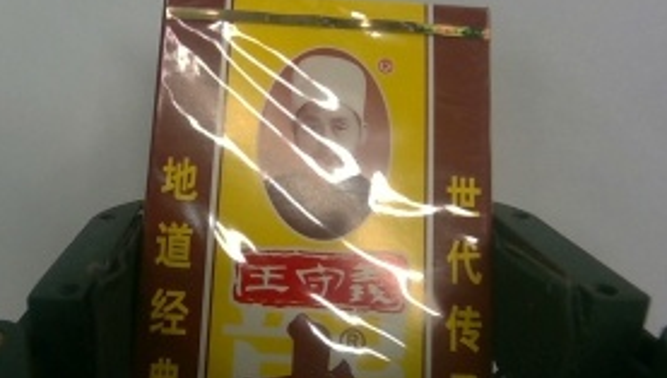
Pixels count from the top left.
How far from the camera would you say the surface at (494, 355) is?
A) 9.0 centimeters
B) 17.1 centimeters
A
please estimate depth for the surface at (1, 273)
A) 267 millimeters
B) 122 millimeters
B
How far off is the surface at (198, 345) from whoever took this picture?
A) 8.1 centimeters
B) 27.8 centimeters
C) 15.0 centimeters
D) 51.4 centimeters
A
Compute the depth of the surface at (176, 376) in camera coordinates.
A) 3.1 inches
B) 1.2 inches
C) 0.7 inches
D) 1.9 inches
A
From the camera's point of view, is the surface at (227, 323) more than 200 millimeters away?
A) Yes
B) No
B
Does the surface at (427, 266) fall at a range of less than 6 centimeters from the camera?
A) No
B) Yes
A
